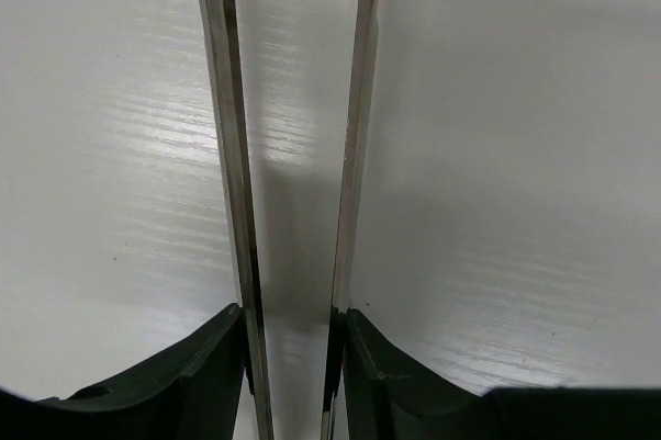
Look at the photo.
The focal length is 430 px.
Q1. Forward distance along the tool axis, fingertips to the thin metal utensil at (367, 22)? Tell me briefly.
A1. 1.9 in forward.

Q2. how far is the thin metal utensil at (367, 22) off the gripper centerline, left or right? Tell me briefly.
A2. 0.9 in right, approximately.

